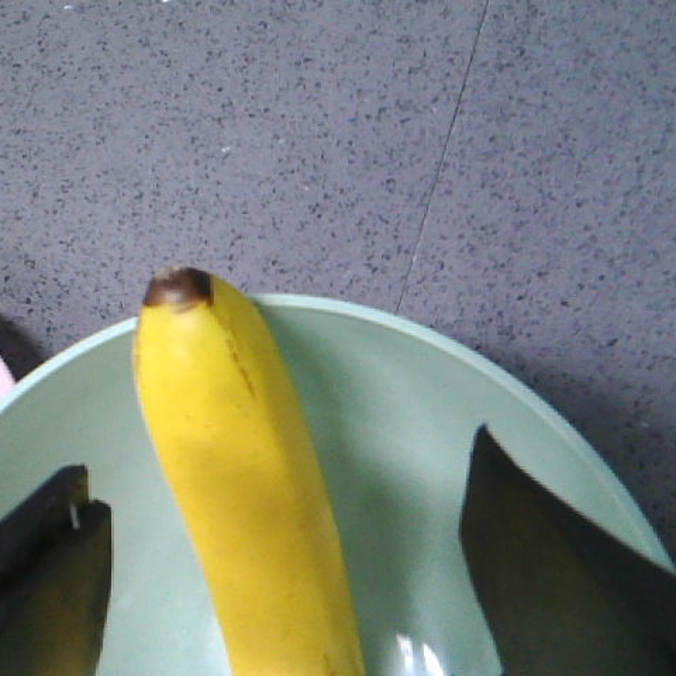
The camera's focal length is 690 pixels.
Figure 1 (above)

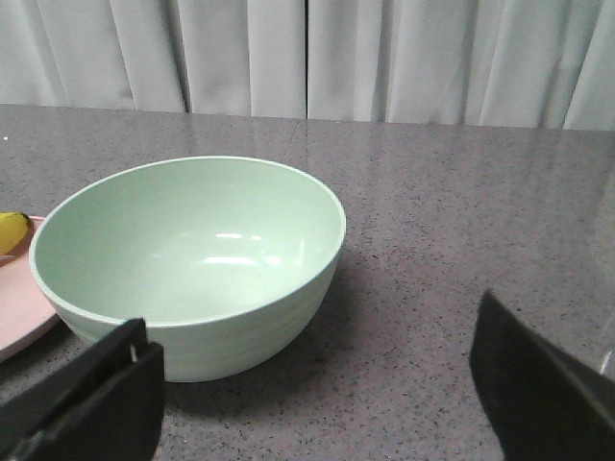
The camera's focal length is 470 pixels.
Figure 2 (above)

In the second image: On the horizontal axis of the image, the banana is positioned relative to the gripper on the left.
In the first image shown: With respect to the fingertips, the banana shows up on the left side of the frame.
